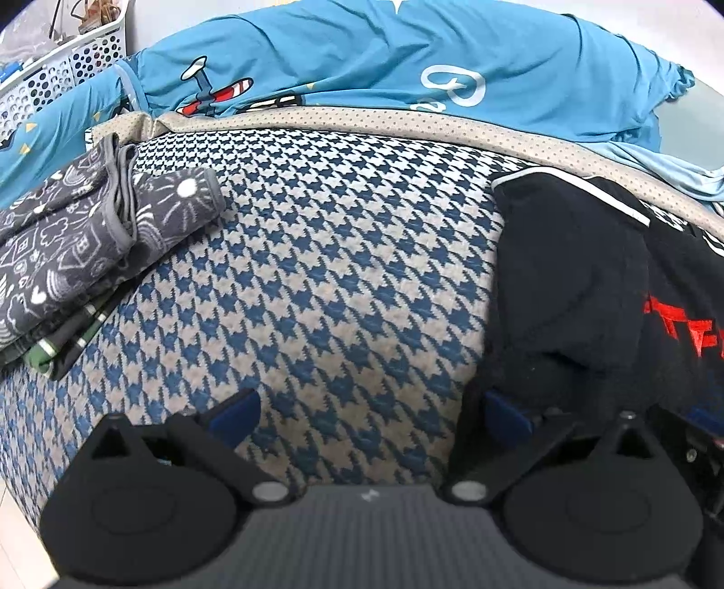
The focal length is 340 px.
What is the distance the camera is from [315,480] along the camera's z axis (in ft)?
0.49

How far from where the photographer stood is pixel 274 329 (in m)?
0.21

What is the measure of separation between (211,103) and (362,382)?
1.578 ft

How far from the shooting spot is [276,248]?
0.808 feet

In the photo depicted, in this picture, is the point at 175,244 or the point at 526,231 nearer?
the point at 526,231

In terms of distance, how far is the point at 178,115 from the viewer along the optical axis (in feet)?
1.41

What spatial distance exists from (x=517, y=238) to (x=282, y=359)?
0.17 m

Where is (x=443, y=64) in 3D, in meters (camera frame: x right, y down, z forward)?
(0.082, -0.276, 0.296)

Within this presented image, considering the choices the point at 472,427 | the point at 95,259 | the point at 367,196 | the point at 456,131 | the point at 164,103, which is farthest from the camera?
the point at 164,103

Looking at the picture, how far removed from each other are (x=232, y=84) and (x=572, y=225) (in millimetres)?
487

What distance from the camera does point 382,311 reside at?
0.684 ft

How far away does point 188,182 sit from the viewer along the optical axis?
0.21 meters

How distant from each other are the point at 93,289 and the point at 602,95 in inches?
20.07

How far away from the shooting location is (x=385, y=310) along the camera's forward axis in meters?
0.21

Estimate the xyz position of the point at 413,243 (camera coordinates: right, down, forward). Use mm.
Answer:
(31, -49, 237)

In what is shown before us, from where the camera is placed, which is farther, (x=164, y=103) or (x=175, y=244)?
(x=164, y=103)

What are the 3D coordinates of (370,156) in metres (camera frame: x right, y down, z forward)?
(0.001, -0.155, 0.310)

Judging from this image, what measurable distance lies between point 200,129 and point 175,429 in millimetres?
490

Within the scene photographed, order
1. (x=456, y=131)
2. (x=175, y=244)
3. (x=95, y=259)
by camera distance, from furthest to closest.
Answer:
(x=456, y=131) > (x=175, y=244) > (x=95, y=259)

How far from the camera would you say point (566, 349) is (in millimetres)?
149

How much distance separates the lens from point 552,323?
159mm

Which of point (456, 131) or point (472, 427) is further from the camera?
point (456, 131)

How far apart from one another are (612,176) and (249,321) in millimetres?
370
